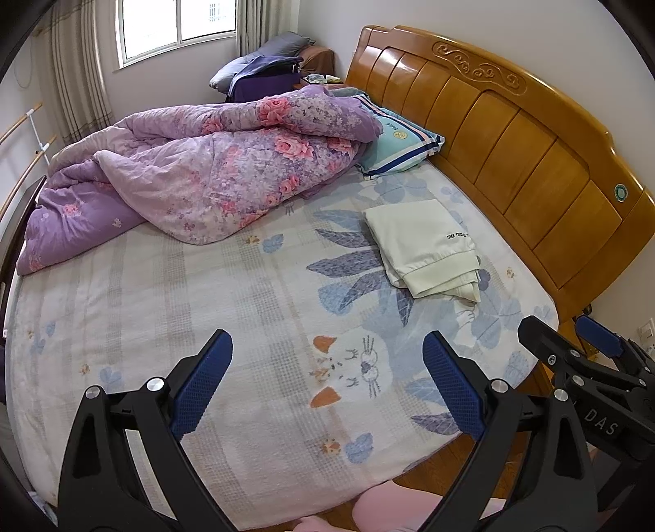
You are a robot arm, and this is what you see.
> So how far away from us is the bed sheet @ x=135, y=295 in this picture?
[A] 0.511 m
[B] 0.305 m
A
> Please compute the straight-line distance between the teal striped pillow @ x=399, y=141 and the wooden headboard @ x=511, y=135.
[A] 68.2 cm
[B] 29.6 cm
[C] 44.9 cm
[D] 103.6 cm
C
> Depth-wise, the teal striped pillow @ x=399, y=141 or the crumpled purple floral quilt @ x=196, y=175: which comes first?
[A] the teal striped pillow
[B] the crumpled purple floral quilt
B
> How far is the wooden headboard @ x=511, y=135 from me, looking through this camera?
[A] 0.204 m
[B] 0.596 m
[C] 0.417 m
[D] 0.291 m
B
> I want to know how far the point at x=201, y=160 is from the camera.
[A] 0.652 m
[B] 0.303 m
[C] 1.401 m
A
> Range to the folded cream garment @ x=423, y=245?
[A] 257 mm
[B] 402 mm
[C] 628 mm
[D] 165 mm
C
